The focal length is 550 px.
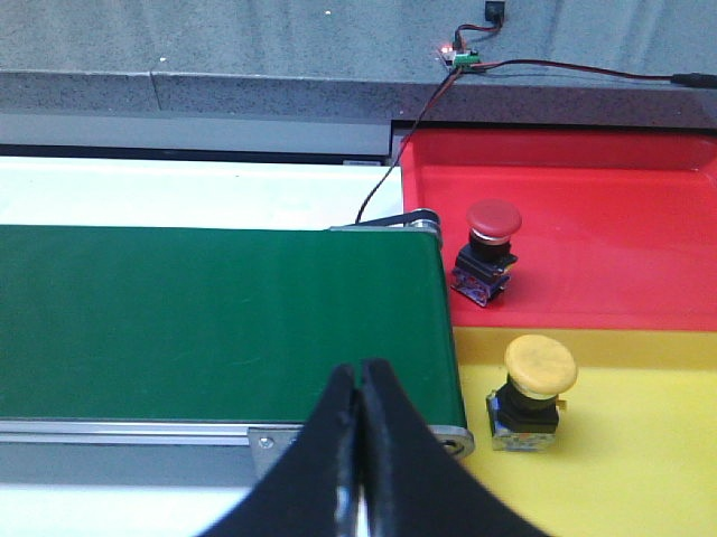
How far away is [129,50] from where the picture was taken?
53.5 centimetres

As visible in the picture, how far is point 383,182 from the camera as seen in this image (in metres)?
0.55

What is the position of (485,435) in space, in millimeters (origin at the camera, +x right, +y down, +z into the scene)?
(77, 112, 344)

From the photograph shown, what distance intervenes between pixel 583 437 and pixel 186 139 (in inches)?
17.75

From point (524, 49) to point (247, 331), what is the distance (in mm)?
411

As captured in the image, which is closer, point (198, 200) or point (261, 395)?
point (261, 395)

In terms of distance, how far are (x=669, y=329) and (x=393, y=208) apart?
248 mm

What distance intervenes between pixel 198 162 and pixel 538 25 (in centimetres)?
39.2

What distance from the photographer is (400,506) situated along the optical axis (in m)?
0.07

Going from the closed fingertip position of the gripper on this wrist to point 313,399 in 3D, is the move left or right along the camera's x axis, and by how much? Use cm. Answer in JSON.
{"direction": "left", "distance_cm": 2.6}

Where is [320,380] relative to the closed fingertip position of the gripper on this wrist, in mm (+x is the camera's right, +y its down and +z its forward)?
(-23, 35, 179)

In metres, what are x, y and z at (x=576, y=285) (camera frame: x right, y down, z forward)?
(0.172, 0.023, 0.442)

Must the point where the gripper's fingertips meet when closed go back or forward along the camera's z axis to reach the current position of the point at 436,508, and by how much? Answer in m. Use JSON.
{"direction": "back", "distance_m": 0.053}

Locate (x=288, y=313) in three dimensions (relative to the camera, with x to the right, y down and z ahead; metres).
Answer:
(-0.044, 0.034, 0.330)

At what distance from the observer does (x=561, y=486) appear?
0.32m

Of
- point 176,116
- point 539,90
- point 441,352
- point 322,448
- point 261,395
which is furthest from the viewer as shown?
point 176,116

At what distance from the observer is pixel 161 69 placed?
1.660 ft

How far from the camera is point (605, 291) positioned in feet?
1.44

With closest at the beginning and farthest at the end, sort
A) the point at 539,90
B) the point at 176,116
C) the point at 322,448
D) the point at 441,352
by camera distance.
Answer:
the point at 322,448 → the point at 441,352 → the point at 539,90 → the point at 176,116

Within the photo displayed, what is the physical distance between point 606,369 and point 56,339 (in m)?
0.35

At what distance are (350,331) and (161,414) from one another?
109 millimetres

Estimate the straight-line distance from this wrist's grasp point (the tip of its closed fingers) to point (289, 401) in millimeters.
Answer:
180

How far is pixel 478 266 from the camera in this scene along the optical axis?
403mm

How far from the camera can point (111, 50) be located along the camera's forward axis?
534 mm

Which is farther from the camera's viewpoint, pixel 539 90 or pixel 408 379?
pixel 539 90

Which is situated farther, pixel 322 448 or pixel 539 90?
pixel 539 90

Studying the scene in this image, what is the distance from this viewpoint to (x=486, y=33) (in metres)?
0.57
